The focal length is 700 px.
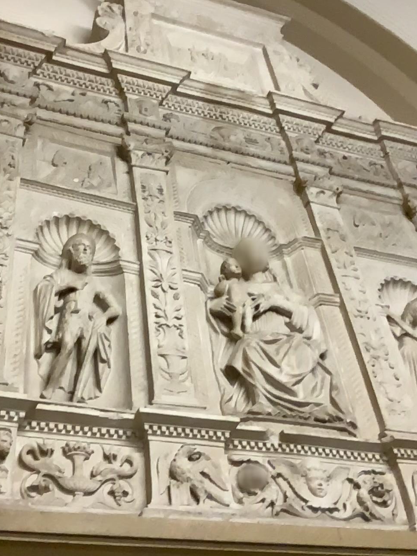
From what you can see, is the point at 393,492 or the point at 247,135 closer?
the point at 393,492

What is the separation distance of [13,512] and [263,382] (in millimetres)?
941

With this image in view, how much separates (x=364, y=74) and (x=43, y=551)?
368 centimetres

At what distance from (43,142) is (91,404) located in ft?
3.79

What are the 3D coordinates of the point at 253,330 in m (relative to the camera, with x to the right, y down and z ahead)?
(0.15, 0.17, 2.35)

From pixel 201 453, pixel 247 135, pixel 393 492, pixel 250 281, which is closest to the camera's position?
pixel 201 453

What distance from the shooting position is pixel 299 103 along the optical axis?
3.38 m

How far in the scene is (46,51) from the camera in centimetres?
287

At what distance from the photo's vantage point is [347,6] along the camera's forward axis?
433 cm

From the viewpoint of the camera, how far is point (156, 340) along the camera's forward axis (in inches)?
84.8

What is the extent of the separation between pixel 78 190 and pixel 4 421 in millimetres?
1053

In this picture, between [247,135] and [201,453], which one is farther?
[247,135]

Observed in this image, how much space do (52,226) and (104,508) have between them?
3.40ft

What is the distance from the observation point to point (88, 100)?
2.87 metres

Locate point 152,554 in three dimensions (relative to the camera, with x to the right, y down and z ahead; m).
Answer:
(-0.13, 0.62, 1.60)

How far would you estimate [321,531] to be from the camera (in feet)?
5.79

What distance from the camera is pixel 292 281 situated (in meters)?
2.65

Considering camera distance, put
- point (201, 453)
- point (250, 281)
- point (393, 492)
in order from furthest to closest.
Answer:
1. point (250, 281)
2. point (393, 492)
3. point (201, 453)

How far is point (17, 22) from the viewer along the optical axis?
2.98 meters

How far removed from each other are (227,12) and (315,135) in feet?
3.28

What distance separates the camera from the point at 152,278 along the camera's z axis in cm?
233

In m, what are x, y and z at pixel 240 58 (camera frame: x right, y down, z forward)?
(0.17, -1.13, 3.53)
